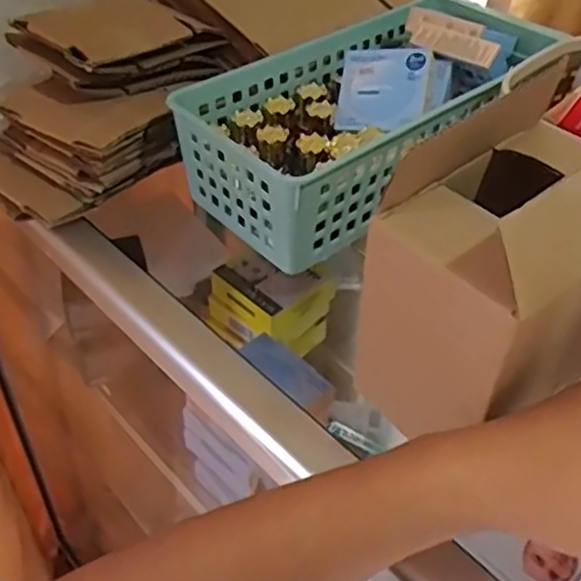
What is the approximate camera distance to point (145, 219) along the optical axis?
0.832 metres

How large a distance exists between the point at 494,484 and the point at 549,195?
0.112 metres

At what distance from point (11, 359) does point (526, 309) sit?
81.8 cm

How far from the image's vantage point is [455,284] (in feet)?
1.020

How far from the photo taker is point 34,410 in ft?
3.314

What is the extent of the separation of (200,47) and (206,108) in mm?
76

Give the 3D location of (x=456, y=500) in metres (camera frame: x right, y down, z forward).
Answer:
(0.063, 0.079, 0.278)

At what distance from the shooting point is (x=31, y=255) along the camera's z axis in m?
0.829

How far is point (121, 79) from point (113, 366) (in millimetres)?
263

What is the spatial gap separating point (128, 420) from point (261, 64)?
356mm

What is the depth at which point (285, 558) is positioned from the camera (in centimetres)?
29.9

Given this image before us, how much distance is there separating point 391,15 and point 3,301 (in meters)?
0.585

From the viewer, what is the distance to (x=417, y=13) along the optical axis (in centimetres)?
53.8

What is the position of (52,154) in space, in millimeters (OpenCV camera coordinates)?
(-171, -98, 493)

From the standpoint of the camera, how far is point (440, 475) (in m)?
0.281

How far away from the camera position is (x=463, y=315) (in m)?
0.311

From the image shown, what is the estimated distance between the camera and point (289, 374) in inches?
22.07

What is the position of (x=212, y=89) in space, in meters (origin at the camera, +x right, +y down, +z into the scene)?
(-0.055, -0.142, 0.486)
